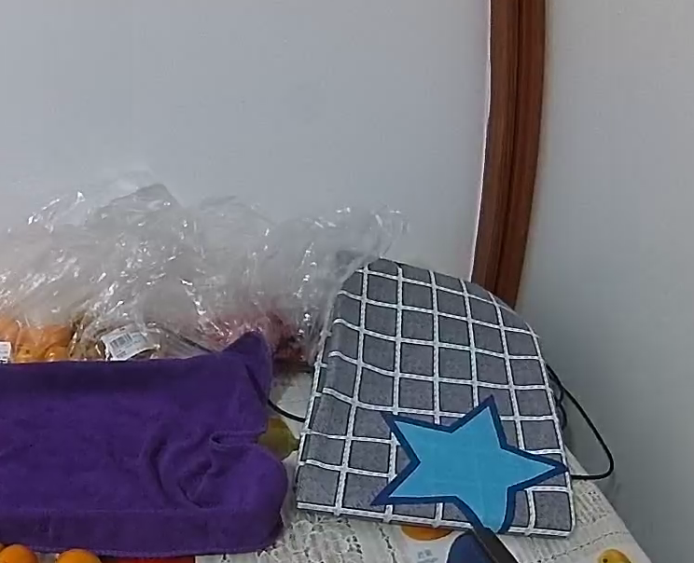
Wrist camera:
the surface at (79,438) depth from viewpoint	18.2 in
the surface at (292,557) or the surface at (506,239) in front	the surface at (292,557)
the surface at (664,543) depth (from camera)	19.1 in
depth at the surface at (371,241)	24.1 in
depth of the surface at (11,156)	22.6 in
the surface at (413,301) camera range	24.6 in
